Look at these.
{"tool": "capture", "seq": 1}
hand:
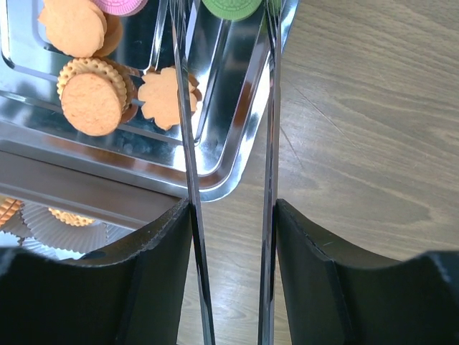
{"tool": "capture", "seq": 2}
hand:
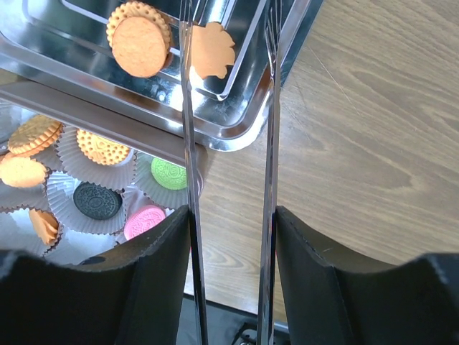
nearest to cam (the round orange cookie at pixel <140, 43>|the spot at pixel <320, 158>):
the round orange cookie at pixel <140, 43>
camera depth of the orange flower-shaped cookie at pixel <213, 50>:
8.9 inches
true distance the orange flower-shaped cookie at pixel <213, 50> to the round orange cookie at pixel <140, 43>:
2.3 inches
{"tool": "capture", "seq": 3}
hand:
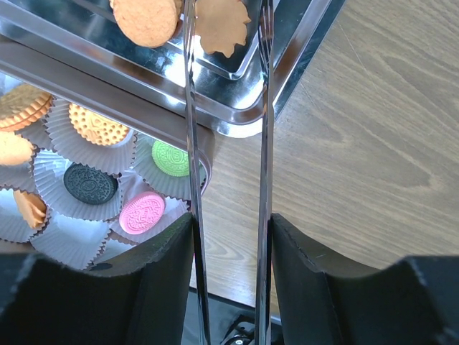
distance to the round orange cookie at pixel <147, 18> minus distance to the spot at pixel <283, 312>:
3.2 inches
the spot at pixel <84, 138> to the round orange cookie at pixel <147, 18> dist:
4.6 inches
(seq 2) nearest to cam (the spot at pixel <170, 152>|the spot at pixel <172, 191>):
the spot at pixel <170, 152>
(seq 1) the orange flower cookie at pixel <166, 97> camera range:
7.9 inches
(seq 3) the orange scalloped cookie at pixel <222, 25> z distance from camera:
7.7 inches
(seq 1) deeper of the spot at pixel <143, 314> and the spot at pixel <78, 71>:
the spot at pixel <78, 71>
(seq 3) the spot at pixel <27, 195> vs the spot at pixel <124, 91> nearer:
the spot at pixel <124, 91>
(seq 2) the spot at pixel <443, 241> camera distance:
13.2 inches
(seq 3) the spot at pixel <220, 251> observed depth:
12.9 inches
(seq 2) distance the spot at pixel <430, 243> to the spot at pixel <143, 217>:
13.3 inches
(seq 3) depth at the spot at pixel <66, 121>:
9.0 inches
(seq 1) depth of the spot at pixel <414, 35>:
7.6 inches
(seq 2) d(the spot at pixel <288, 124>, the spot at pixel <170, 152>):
4.6 inches
